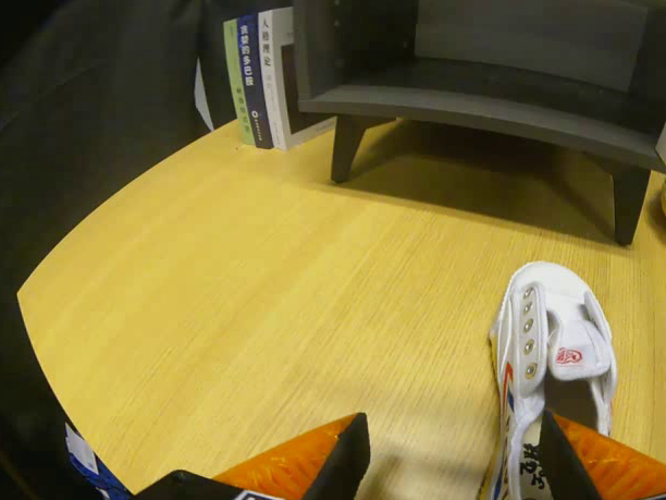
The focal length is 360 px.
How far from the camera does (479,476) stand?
0.501 feet

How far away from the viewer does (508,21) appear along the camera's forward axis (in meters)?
0.36

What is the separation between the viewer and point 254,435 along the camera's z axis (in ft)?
0.69

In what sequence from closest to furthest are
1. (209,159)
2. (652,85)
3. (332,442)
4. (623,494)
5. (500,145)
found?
(623,494) < (332,442) < (652,85) < (500,145) < (209,159)

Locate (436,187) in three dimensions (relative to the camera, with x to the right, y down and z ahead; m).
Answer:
(0.108, -0.078, 0.367)

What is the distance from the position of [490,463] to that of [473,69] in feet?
1.58

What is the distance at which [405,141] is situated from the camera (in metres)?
0.47

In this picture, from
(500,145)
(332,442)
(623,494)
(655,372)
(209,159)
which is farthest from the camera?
(209,159)

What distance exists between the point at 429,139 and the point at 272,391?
0.40 m

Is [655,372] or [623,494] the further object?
[655,372]

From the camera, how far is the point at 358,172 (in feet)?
1.39

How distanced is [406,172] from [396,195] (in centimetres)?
5.2

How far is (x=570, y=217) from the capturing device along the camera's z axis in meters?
0.29

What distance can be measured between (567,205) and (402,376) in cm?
26.0

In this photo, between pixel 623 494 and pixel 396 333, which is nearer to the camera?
pixel 623 494

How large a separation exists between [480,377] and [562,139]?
0.685 ft

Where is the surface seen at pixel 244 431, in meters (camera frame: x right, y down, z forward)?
(-0.073, 0.136, 0.214)

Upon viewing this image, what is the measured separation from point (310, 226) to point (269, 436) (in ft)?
0.74

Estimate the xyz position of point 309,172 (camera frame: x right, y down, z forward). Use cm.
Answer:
(-3.5, -11.1, 45.0)

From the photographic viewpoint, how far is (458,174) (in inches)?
14.93

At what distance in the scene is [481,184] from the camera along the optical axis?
35.7 centimetres

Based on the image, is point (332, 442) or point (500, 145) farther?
point (500, 145)

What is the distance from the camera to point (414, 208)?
34.8cm
